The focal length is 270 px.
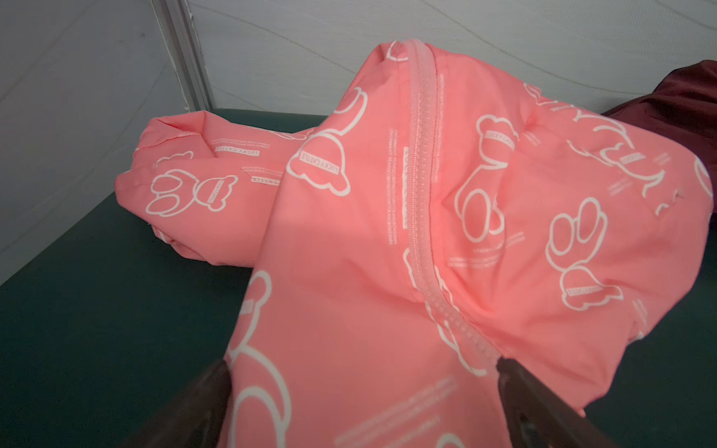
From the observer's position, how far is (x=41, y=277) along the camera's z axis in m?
0.210

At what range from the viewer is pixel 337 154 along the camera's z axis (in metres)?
0.134

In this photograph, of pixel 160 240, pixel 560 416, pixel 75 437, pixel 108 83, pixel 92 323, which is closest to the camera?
pixel 560 416

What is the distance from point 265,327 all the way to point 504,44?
451 millimetres

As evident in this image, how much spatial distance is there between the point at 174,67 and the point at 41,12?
15.7 cm

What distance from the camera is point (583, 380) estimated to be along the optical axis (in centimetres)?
12.5

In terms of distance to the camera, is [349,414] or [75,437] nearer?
[349,414]

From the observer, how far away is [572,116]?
0.172 m

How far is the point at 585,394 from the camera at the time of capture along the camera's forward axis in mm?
122

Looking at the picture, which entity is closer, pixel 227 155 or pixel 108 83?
pixel 227 155

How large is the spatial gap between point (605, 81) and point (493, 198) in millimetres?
415

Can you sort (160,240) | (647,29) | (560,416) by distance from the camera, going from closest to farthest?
(560,416), (160,240), (647,29)

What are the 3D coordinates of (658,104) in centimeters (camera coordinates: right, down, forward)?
(33.6, -12.6, 29.7)

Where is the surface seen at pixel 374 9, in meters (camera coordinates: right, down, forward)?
(0.021, -0.269, 0.367)

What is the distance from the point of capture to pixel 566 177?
0.492ft

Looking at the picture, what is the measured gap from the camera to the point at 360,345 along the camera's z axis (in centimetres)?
9.5

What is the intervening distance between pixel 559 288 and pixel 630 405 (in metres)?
0.080

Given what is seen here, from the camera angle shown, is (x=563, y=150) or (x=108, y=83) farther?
(x=108, y=83)

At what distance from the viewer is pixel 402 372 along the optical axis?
0.093 meters

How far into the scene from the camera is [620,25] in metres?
0.345

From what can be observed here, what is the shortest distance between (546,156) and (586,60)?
346 mm

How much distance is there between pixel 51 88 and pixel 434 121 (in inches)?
13.96

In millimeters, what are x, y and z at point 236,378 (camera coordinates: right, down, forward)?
(-36, 42, 81)
